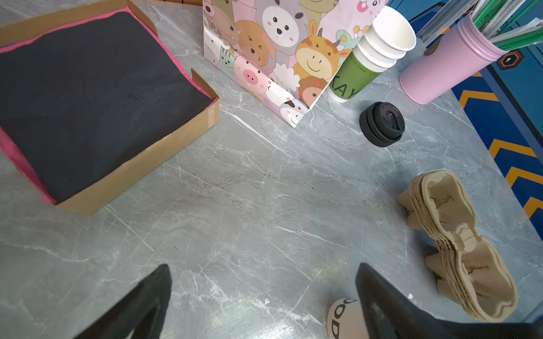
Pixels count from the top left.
**Would the cardboard box at x=85, y=202 appear on the left or right if this photo were shown mirrored?**
Right.

**Suppose the lens faces south horizontally: is the black lid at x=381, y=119 more to the west or east of the image centre?**
West.

